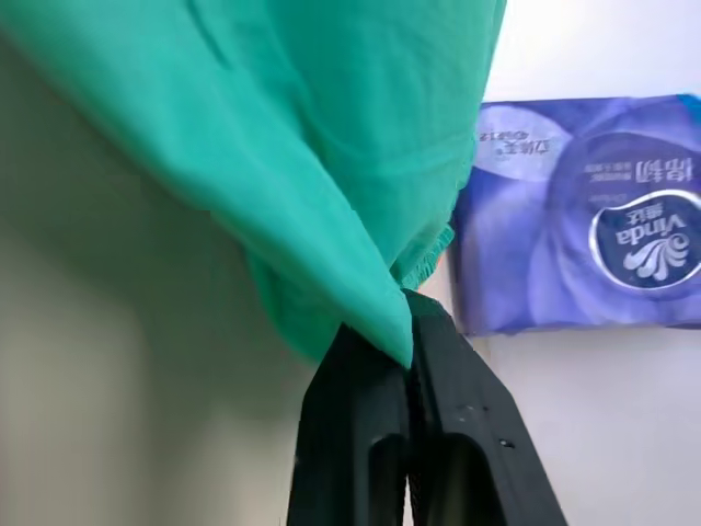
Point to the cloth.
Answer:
(329,164)

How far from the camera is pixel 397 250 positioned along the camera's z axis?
0.08 m

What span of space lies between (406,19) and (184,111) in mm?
38

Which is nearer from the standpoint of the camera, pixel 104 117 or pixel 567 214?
pixel 104 117

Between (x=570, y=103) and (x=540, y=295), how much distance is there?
0.668ft

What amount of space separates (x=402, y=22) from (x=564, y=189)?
407 millimetres

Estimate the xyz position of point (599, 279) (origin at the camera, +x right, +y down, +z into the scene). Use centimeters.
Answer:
(23.9, 1.7, 40.3)

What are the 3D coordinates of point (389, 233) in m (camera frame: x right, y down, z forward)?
(0.008, -0.005, 0.081)

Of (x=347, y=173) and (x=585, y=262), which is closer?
(x=347, y=173)

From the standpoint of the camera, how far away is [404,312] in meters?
0.06

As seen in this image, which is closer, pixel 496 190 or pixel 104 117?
pixel 104 117

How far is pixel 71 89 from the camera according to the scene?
5.4 centimetres

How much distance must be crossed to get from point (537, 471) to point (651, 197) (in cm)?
46.2

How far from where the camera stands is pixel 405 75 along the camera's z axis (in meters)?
0.07

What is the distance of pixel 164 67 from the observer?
6.0 cm

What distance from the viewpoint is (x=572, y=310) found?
1.297 ft

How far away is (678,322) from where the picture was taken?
406 mm

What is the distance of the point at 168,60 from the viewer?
6.1cm
